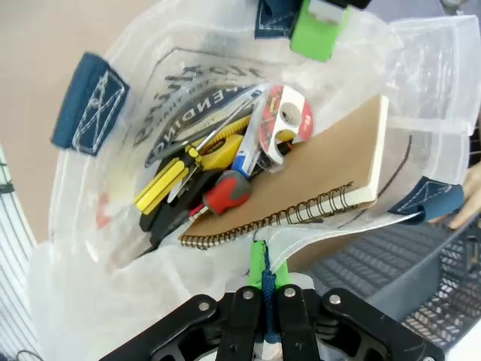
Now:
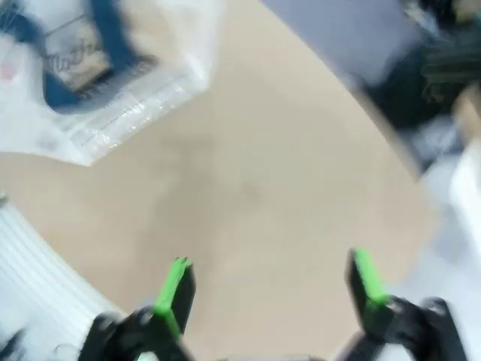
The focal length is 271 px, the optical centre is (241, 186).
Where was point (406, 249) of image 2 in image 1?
out of view
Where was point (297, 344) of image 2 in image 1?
out of view
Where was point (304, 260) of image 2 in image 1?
out of view
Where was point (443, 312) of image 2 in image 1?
on the gripper
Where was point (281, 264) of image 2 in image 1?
out of view
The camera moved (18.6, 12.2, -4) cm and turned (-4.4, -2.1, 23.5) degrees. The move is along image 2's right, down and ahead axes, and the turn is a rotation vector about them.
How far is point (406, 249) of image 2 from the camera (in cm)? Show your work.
Match in image 1: out of view, so can't triangulate
Estimated depth ≈ 55.7 cm
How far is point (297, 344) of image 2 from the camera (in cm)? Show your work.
Match in image 1: out of view, so can't triangulate
Estimated depth ≈ 51.2 cm
